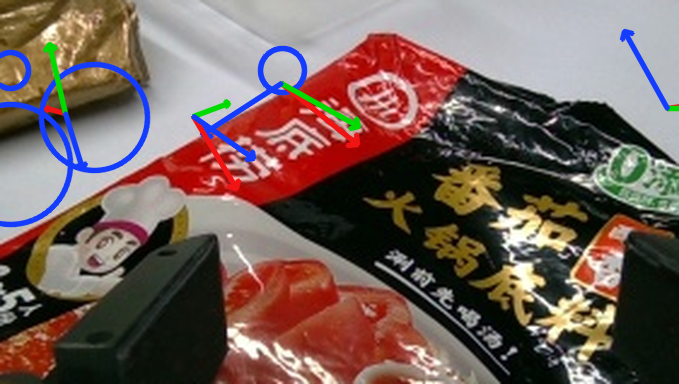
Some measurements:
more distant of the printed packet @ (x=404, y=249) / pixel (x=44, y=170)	pixel (x=44, y=170)
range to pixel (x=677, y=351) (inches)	3
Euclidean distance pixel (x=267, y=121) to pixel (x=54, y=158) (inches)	4
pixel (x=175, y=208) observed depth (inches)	5
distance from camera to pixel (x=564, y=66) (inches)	10
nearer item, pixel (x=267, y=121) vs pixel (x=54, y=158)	pixel (x=267, y=121)
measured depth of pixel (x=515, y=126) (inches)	7
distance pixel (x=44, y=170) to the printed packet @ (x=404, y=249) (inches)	6
